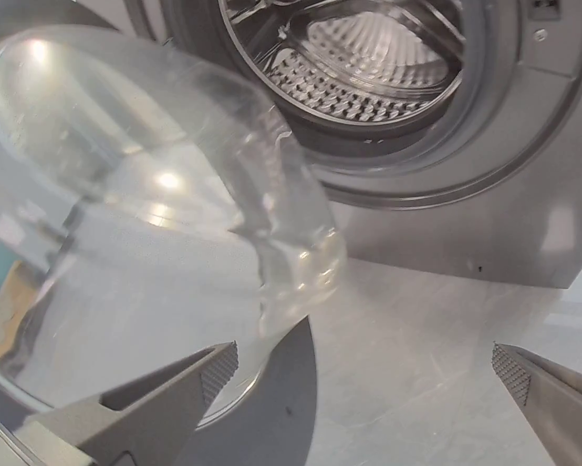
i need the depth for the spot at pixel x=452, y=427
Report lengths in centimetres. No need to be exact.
34
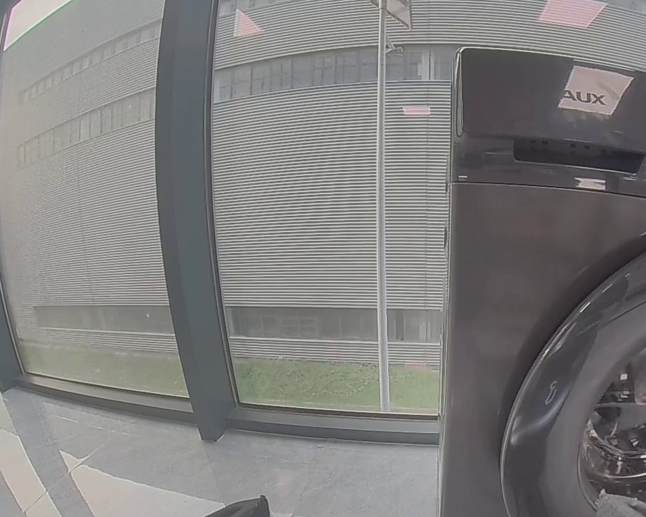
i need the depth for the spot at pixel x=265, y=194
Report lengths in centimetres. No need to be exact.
107
